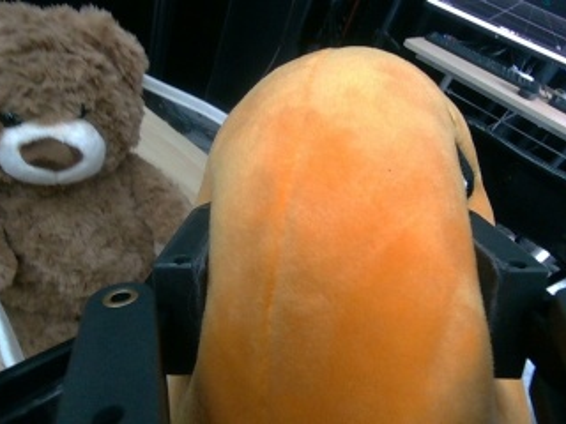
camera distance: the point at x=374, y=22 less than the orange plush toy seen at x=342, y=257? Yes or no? No.
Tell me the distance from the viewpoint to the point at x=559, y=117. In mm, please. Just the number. 1201
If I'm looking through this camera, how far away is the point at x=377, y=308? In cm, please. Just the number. 6.3
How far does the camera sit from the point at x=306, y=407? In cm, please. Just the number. 6.2
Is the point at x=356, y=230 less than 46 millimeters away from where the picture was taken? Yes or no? No.
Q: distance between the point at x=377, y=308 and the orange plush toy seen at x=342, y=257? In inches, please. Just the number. 0.4
